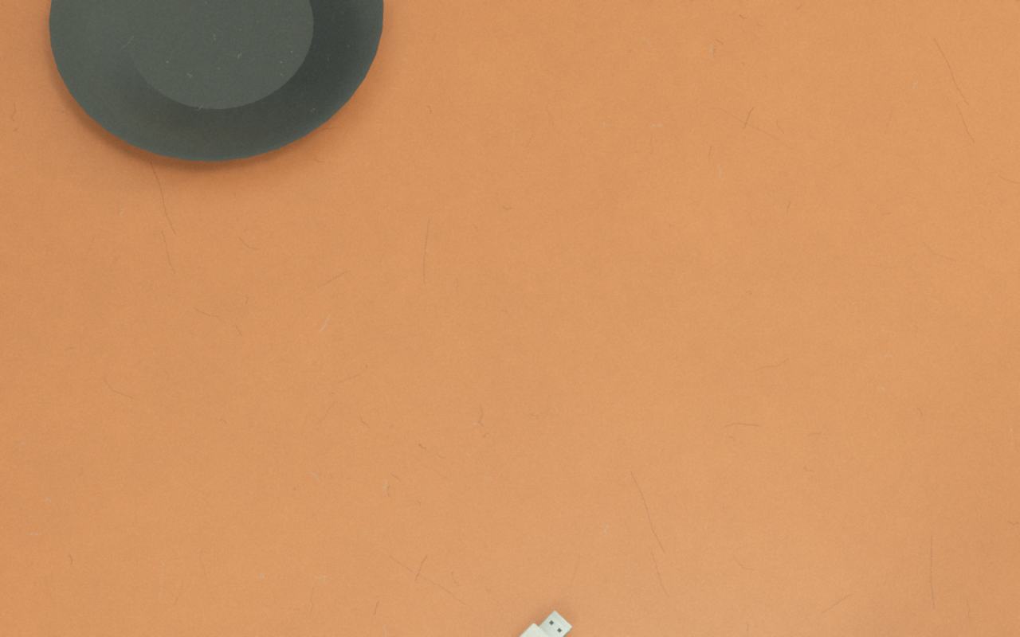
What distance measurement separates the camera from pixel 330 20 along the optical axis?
112.8 centimetres

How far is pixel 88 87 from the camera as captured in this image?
110.1 cm

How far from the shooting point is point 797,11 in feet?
3.753

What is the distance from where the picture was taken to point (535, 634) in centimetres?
99.6

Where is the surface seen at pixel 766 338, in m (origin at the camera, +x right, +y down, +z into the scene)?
(0.132, 0.010, 1.068)

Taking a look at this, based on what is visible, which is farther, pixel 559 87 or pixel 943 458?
pixel 559 87

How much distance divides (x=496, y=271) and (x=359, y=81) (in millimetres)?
126

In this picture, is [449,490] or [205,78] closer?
[449,490]

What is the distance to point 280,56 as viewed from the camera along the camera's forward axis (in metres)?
1.124

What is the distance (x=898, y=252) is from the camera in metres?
1.088

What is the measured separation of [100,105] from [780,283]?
0.369 meters

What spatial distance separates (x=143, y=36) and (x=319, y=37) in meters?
0.096

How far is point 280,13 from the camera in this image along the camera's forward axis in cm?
113.4

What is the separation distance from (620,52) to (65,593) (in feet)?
1.347

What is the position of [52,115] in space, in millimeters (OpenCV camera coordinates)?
(-244, -109, 1112)

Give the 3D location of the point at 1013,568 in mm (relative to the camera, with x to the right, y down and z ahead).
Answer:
(247, 123, 1022)

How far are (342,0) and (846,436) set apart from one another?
0.359 metres

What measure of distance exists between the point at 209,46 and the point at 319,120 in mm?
83

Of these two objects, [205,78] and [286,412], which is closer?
[286,412]

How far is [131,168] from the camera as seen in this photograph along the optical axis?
110.0cm

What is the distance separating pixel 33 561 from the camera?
3.333ft
